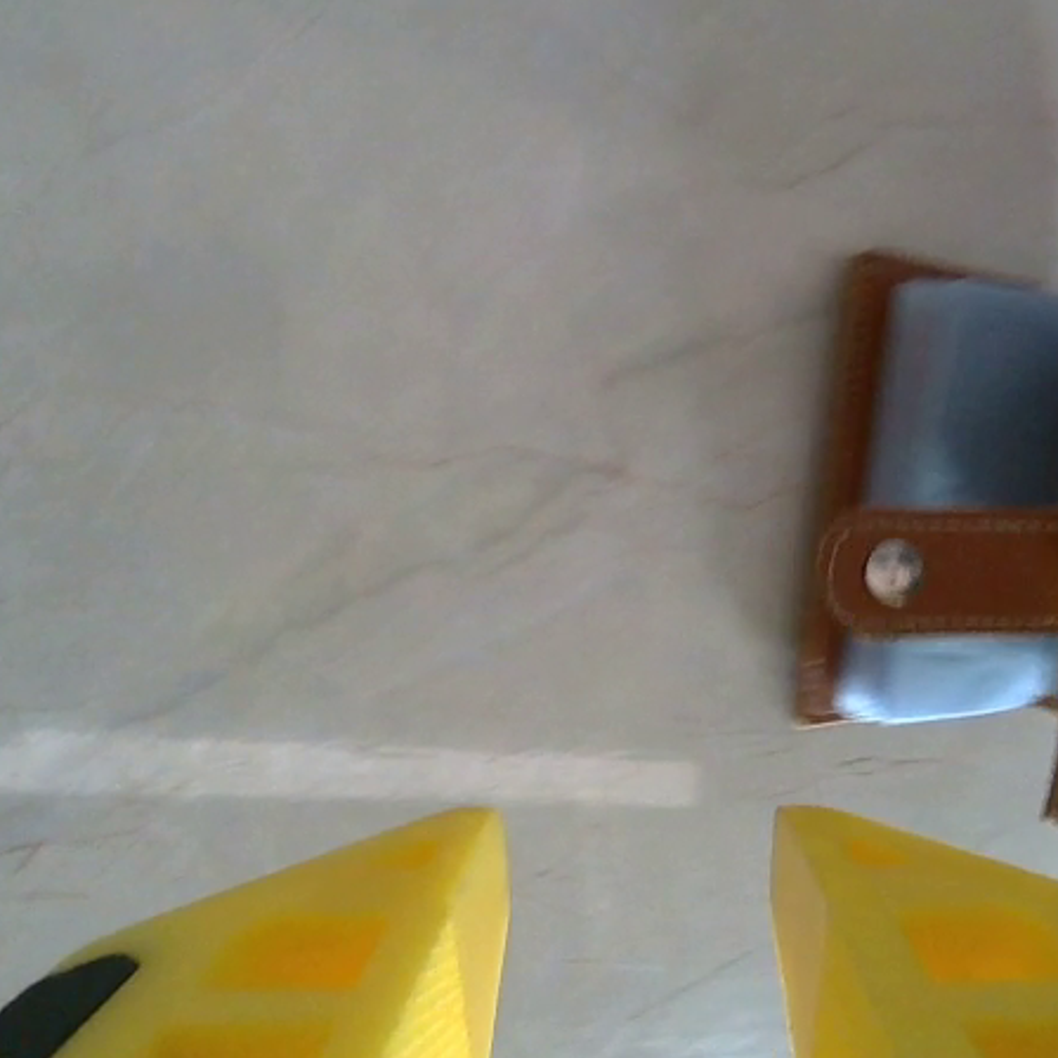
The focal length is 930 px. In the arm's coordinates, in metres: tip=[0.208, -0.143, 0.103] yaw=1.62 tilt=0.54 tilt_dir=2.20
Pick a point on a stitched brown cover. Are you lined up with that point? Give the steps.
Stitched brown cover: pixel (1000, 572)
Spot straight below the gripper: (418, 620)
Gap right in the image ~ 0.083 m
Gap up in the image ~ 0.012 m
Image right, in the arm's axes = (cos(yaw), sin(yaw)) = (cos(1.62), sin(1.62)) = (-0.049, 0.999)
Image up, in the arm's axes = (-sin(yaw), cos(yaw)) = (-0.999, -0.049)
Move = gap right * image right + gap up * image up = 0.083 * (-0.049, 0.999) + 0.012 * (-0.999, -0.049) = (-0.016, 0.082) m
Target = tip + move = (0.208, -0.143) + (-0.016, 0.082) = (0.192, -0.061) m
Distance to move = sqrt((-0.016)**2 + 0.082**2) = 0.084 m
Lined up (within 0.02 m)? 0.084 >= 0.02, so no
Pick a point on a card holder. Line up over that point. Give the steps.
Card holder: pixel (988, 407)
Spot straight below the gripper: (418, 620)
Gap right in the image ~ 0.115 m
Gap up in the image ~ 0.036 m
Image right, in the arm's axes = (cos(yaw), sin(yaw)) = (cos(1.62), sin(1.62)) = (-0.049, 0.999)
Image up, in the arm's axes = (-sin(yaw), cos(yaw)) = (-0.999, -0.049)
Move = gap right * image right + gap up * image up = 0.115 * (-0.049, 0.999) + 0.036 * (-0.999, -0.049) = (-0.042, 0.113) m
Target = tip + move = (0.208, -0.143) + (-0.042, 0.113) = (0.166, -0.030) m
Distance to move = sqrt((-0.042)**2 + 0.113**2) = 0.121 m
Lined up before the move (within 0.02 m)? 0.121 >= 0.02, so no
